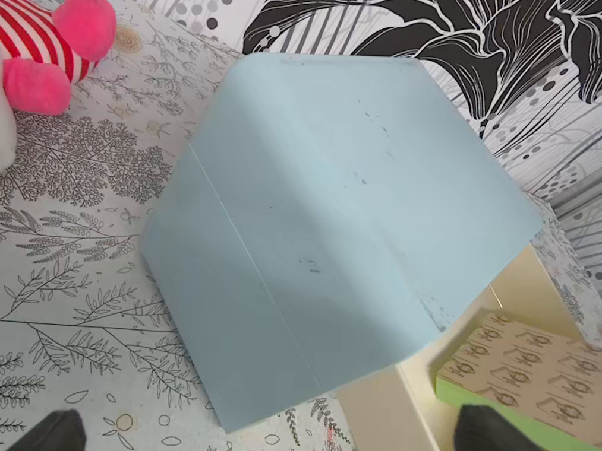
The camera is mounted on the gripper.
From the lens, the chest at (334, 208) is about 15 cm away.
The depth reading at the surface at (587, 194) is 78 cm.
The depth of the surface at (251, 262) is 18 cm.
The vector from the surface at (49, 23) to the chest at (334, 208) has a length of 24 cm.
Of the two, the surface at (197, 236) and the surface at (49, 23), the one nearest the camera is the surface at (197, 236).
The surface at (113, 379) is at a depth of 23 cm.
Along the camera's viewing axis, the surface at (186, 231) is 21 cm out.
